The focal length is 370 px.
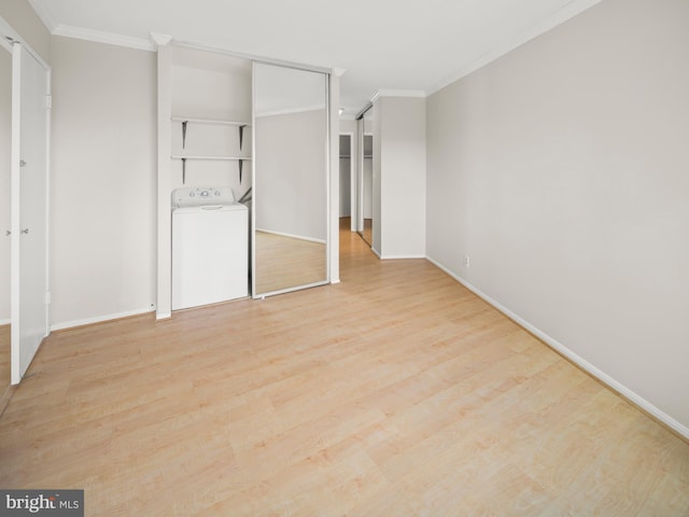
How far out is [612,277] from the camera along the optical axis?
2.36 m

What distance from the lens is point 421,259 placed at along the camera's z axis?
19.1 feet

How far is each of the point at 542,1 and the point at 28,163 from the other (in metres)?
3.73

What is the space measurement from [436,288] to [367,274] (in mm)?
1014

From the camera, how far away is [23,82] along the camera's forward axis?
2.34 m

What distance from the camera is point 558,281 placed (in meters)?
2.86

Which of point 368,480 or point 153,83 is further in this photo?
point 153,83

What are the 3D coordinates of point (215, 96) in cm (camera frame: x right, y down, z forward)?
(-137, -173, 396)

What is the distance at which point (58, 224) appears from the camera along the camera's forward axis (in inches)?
123

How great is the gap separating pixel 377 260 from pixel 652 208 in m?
3.97

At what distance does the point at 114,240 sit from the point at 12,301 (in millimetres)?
1195

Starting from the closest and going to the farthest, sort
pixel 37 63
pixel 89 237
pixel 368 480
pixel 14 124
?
pixel 368 480 < pixel 14 124 < pixel 37 63 < pixel 89 237

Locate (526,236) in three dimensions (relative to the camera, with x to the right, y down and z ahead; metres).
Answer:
(1.60, -0.19, 3.25)

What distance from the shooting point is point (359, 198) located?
7852mm

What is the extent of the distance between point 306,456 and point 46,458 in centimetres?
120

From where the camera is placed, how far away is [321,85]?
13.9ft

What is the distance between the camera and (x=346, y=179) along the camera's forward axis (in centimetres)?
811

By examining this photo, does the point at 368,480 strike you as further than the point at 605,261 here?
No

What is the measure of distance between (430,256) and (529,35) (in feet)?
10.5

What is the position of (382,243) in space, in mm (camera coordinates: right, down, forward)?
(597, -227, 5785)

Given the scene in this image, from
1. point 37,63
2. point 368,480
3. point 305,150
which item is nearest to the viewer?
point 368,480

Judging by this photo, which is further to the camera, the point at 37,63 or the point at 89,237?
the point at 89,237

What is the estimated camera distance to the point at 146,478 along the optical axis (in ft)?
5.27
